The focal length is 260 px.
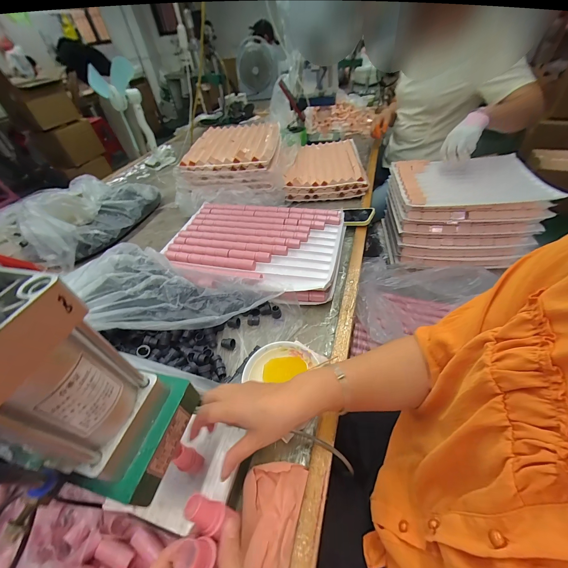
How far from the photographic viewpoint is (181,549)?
0.723 ft

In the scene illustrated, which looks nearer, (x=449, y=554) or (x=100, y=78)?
(x=449, y=554)

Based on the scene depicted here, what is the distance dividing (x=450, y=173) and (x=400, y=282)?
404 millimetres

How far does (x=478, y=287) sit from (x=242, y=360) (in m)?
0.748

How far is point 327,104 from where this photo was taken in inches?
46.84

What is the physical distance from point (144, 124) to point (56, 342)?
136.2 centimetres

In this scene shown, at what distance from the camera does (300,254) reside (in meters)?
0.620

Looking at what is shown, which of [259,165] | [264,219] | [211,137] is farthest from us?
[211,137]

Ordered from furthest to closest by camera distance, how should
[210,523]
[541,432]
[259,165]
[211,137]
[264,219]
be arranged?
[211,137] → [259,165] → [264,219] → [210,523] → [541,432]

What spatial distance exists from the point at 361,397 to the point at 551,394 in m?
0.195

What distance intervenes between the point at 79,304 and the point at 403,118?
1.376 meters

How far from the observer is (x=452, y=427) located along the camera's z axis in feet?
0.868

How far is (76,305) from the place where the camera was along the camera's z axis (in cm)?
14.9

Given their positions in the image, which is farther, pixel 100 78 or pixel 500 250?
pixel 100 78

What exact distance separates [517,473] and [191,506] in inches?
10.62

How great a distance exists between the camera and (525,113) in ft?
2.839

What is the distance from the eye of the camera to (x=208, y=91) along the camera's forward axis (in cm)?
171.1

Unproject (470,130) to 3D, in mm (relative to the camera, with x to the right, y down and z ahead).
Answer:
(547, -449, 764)

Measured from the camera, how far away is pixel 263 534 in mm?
314

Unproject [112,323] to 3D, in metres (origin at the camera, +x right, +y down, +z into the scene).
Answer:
(-0.303, 0.070, 0.462)

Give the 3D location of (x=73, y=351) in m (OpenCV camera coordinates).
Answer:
(-0.127, 0.041, 0.158)

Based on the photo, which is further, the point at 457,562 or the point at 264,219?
the point at 264,219

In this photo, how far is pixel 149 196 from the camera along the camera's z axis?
39.04 inches
